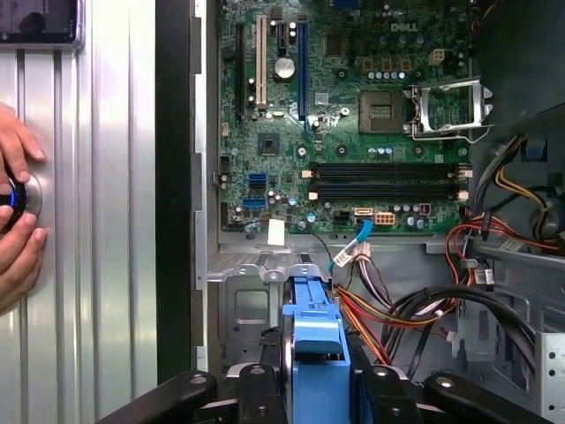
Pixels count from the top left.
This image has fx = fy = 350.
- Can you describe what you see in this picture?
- I see the inside of an open desktop computer case with a green motherboard, bundled cables and a blue plastic part near my gripper, while someone's hands are at the left edge.
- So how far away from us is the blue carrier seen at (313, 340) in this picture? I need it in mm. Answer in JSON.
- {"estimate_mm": 126}
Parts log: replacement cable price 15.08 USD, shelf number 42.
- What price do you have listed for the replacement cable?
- 15.08 USD
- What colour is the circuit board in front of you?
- The circuit board is green.
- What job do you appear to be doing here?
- I seem to be working on taking apart or assembling a desktop computer.
